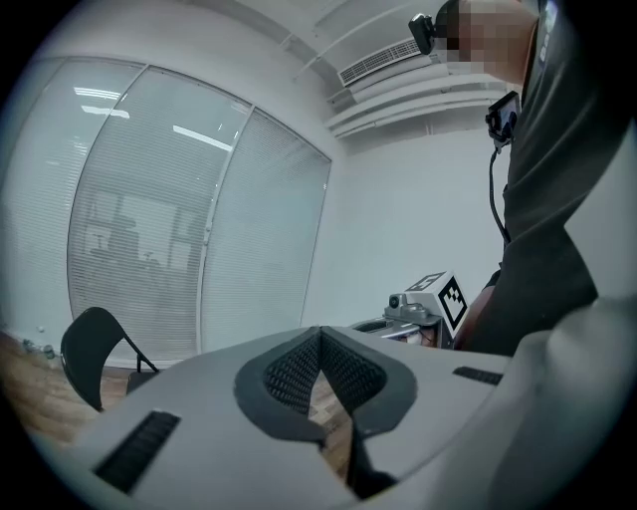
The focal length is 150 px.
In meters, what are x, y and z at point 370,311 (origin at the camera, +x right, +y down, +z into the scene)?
(0.550, 0.578, 1.473)

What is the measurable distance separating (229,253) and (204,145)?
36.16 inches

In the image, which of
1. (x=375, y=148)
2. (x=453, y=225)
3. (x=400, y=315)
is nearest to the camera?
(x=400, y=315)

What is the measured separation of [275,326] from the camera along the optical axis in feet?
5.09

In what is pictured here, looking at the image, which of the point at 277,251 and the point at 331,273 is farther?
the point at 331,273

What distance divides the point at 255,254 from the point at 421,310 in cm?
134.7

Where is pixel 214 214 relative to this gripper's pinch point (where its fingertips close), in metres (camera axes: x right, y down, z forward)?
(-0.826, -0.381, 0.925)

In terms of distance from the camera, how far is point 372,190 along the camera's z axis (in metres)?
1.66

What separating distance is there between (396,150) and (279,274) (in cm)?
203.5

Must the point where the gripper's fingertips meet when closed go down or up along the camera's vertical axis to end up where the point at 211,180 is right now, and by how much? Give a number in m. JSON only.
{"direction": "up", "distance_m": 0.649}

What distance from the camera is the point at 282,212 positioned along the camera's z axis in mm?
1443

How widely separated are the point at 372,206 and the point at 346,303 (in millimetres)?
1145

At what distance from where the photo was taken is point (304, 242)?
5.502 ft

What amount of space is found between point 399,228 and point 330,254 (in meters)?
0.85

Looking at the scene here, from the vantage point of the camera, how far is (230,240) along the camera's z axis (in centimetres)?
115.2

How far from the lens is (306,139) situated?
57.45 inches

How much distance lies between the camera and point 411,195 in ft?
4.56

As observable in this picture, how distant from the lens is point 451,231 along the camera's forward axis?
44.28 inches

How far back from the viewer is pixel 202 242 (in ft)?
3.31

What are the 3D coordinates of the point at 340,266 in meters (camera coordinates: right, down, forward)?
(0.269, 0.124, 1.752)

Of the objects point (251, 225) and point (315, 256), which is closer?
point (251, 225)

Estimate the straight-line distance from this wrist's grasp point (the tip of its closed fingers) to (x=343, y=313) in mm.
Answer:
1666

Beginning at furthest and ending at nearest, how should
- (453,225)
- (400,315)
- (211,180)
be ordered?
(453,225) → (211,180) → (400,315)

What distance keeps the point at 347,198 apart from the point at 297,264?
105.0 cm

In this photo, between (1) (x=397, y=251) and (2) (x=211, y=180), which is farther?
(1) (x=397, y=251)

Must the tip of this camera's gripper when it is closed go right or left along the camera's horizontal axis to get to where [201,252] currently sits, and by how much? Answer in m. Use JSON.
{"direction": "left", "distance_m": 0.918}

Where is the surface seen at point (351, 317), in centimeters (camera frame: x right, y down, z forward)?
(37.4, 67.9, 157.9)
